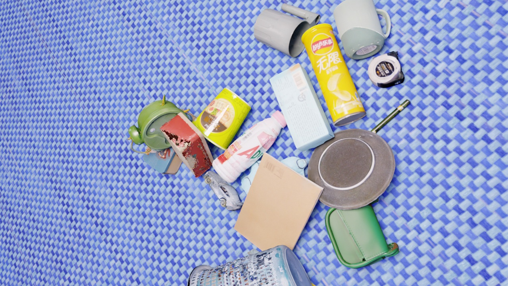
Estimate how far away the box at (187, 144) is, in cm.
85.0
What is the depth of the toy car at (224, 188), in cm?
87.0
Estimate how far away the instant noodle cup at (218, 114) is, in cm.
86.8
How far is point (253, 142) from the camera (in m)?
0.804
